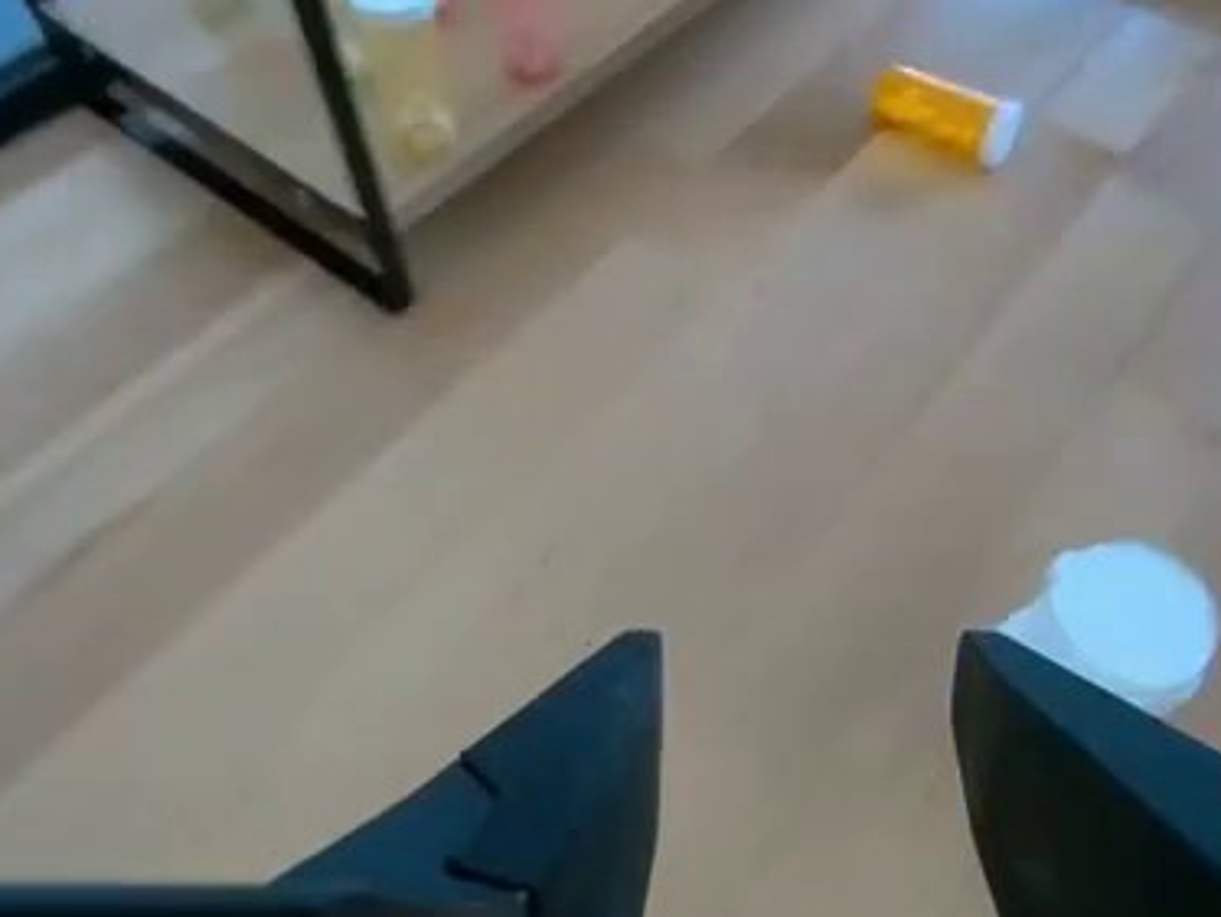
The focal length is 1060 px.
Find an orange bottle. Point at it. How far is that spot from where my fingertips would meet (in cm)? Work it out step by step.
Where the fingertips would meet: at (801, 696), depth ≈ 11.0 cm
Orange bottle: at (945, 115), depth ≈ 45.9 cm
Forward = object depth - fingertip depth = 45.9 - 11.0 = 34.9 cm
Right of the fingertips ≈ 9.5 cm
Down from the fingertips ≈ -19.2 cm
Distance = √(forward² + right² + down²) = √(34.9² + 9.5² + (-19.2)²) = 40.9 cm
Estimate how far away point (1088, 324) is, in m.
0.414
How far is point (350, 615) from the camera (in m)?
0.336
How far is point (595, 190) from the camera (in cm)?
44.2
